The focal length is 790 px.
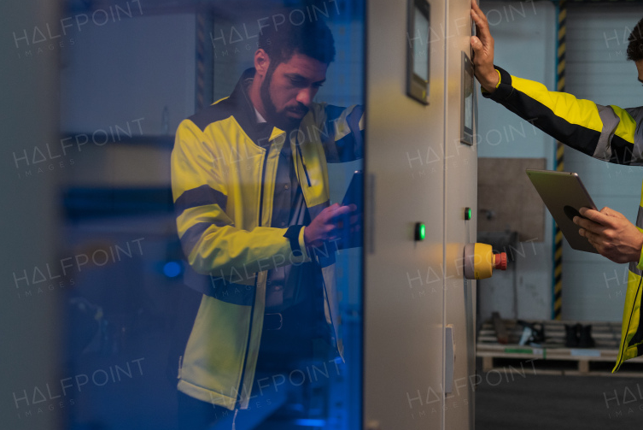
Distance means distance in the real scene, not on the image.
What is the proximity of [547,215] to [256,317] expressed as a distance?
6521 mm

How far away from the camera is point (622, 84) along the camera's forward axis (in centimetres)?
720

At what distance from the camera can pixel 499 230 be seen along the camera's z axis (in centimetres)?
710

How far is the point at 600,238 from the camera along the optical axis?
191cm

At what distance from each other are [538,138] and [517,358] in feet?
6.81

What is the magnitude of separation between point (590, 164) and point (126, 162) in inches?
268

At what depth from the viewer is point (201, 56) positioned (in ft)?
3.54

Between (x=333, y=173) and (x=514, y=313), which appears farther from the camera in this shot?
(x=514, y=313)

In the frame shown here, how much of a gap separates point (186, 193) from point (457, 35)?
1.07m

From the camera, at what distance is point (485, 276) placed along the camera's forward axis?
218 centimetres

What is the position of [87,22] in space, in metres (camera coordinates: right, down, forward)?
(-0.27, -0.22, 0.94)

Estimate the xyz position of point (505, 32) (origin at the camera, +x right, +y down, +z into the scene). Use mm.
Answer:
(1714, -1708, 7237)

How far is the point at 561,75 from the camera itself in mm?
7171

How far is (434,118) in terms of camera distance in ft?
5.15

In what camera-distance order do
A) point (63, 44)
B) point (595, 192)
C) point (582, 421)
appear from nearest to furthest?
point (63, 44), point (582, 421), point (595, 192)

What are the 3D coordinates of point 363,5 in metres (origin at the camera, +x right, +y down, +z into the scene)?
(0.06, -0.28, 1.06)

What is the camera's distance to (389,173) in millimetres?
1196

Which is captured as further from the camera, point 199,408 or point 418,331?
point 418,331

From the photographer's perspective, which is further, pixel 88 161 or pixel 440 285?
pixel 440 285

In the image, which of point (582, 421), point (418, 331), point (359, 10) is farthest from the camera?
point (582, 421)

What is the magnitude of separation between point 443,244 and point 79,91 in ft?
3.19

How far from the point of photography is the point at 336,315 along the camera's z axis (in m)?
1.07

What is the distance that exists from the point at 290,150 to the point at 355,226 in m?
0.14
